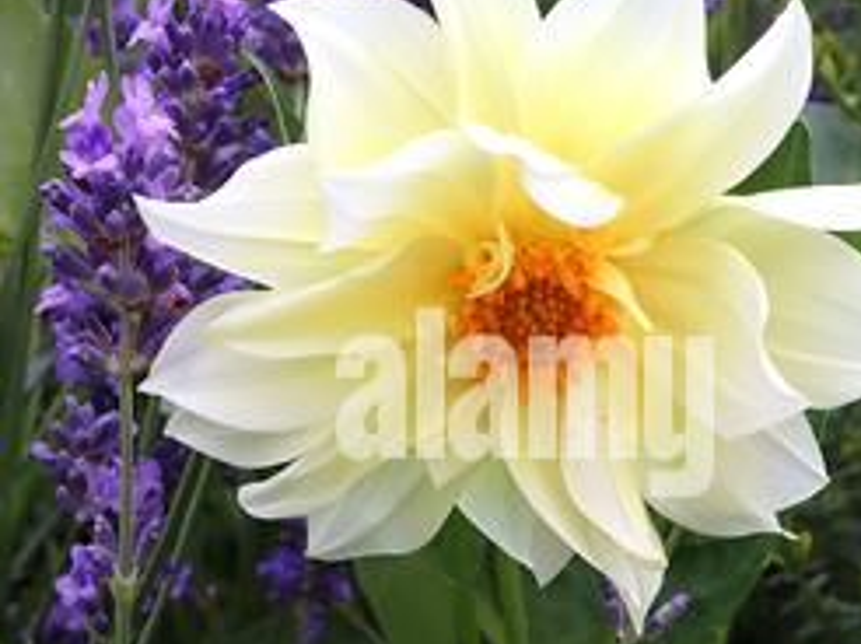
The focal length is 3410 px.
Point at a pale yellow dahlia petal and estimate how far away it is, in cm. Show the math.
Location: (341, 306)
Edges: (225, 341), (453, 267)
Size in pixels = sqrt((453 - 225)^2 + (341 - 267)^2) = 240 px
Real size: about 3.1 cm
Distance from the camera = focal length * real size / size in pixels = 3410 * 3.1 / 240 = 44.0 cm
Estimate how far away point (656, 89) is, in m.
0.45
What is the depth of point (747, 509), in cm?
45.1
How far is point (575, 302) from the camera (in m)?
0.45
